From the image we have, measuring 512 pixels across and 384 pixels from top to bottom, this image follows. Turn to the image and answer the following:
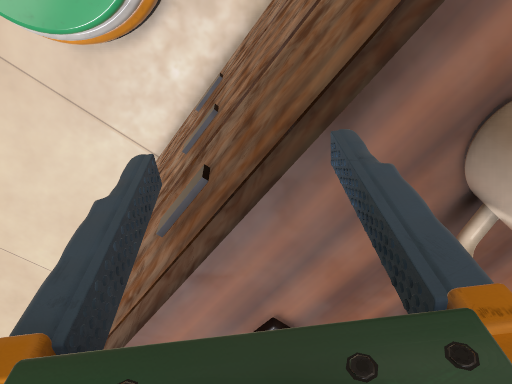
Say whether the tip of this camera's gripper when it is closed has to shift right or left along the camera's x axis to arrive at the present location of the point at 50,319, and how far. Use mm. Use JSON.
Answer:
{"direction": "left", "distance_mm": 42}

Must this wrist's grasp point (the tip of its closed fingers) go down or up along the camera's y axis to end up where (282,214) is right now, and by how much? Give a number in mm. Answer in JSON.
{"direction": "down", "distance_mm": 30}

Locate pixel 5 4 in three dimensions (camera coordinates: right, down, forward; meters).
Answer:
(-0.460, -0.344, 0.657)

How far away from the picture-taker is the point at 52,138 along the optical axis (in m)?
1.00

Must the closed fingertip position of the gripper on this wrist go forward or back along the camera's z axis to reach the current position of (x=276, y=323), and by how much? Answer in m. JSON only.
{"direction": "forward", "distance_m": 0.096}

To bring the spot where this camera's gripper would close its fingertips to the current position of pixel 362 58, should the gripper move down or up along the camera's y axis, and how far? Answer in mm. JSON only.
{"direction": "up", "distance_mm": 60}

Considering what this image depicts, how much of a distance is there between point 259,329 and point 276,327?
0.02 m

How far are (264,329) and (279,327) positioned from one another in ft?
0.04

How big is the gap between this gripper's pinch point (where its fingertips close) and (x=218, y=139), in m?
0.28

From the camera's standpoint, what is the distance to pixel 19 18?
670mm

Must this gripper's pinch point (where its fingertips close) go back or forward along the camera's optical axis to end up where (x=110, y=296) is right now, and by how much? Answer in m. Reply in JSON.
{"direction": "back", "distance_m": 0.064}

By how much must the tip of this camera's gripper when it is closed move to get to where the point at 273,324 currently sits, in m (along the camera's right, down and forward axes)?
(0.018, 0.112, 0.094)

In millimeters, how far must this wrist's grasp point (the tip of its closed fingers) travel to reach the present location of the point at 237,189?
113

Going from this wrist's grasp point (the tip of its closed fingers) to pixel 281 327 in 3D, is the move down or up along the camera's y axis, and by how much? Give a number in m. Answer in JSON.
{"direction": "down", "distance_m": 0.116}

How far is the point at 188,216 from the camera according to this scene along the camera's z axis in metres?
0.35

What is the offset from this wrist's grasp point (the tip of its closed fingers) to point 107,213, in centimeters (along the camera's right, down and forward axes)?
(-4.5, 2.3, -4.6)

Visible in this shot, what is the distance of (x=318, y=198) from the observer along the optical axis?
0.708ft

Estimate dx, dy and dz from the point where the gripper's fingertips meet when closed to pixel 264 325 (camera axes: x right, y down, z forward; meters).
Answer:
(0.012, 0.116, 0.100)

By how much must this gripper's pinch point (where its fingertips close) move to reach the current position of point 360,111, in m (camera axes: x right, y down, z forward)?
(0.061, -0.027, 0.022)
